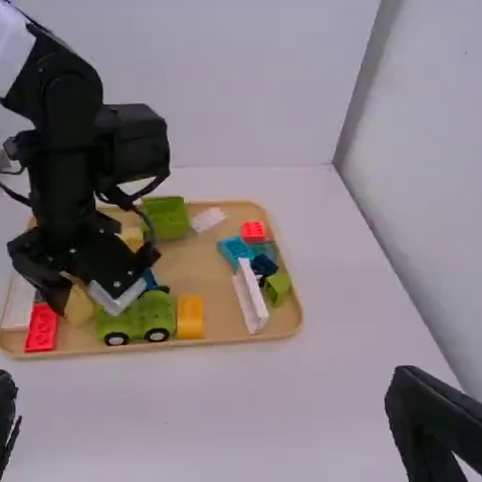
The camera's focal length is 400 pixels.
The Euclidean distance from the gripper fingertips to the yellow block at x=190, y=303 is forty-one centimetres.
